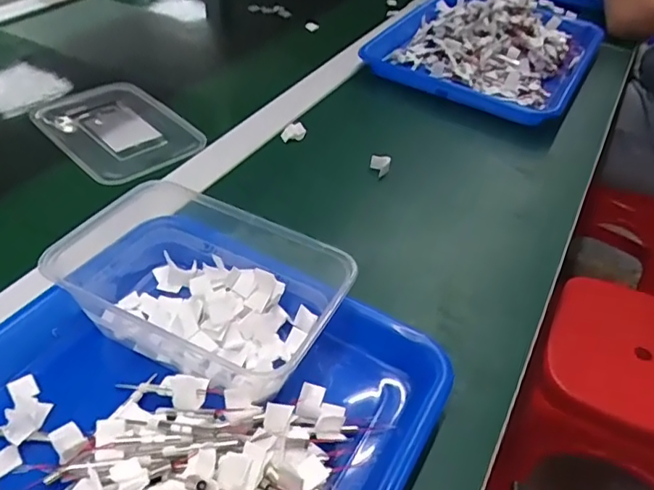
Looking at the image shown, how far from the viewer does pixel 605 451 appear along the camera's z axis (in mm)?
733

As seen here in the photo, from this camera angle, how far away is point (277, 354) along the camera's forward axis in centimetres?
35.1

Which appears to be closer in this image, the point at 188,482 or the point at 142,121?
the point at 188,482

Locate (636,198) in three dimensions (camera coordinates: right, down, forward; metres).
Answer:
(0.611, -0.091, 1.081)

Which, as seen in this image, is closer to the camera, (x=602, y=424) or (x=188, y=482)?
(x=188, y=482)

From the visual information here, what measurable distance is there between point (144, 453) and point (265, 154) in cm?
32.9

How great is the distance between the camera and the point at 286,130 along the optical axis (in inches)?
22.01

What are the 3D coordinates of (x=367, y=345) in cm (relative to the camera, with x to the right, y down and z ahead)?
(2.7, 6.7, 36.7)

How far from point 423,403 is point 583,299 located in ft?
1.891

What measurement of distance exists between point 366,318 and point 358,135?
22.6 centimetres

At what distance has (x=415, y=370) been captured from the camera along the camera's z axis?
34.9cm

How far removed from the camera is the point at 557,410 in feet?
2.389

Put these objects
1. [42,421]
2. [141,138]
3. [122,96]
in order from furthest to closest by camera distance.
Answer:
[122,96] → [141,138] → [42,421]

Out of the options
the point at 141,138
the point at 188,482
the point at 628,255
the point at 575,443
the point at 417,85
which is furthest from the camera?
the point at 628,255

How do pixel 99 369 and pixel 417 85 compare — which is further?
pixel 417 85

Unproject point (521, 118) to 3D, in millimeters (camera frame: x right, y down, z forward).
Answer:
(214, -139, 602)

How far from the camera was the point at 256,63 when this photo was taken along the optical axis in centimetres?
86.7

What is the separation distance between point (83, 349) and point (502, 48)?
62.3cm

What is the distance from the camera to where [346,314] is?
1.205 ft

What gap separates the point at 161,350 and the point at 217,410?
6.6cm

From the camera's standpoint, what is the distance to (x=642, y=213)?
1.118 meters

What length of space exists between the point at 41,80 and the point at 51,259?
0.395 m

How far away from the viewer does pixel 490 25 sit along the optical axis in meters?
0.726
